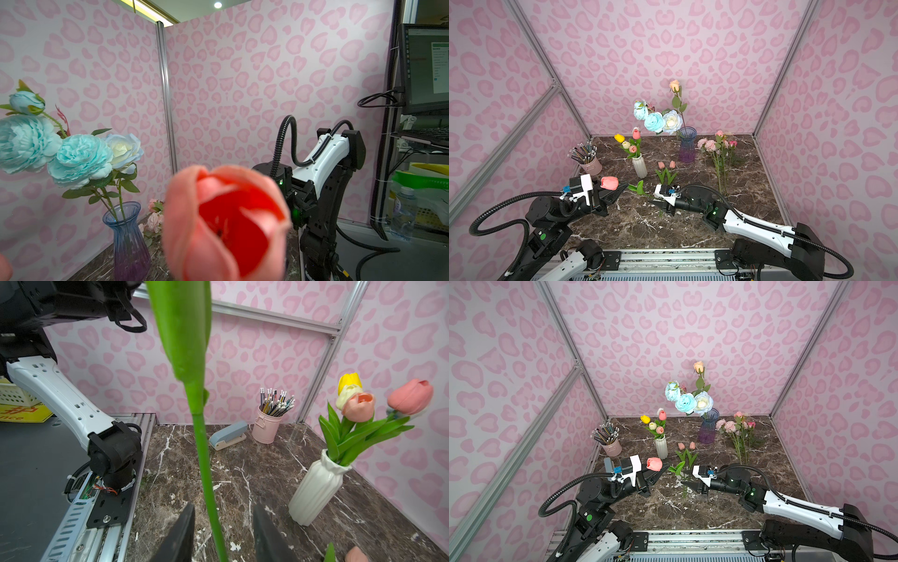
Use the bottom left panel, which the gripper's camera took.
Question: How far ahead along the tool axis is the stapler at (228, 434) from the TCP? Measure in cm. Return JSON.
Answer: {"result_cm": 40}

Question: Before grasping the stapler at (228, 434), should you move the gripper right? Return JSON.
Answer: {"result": true}

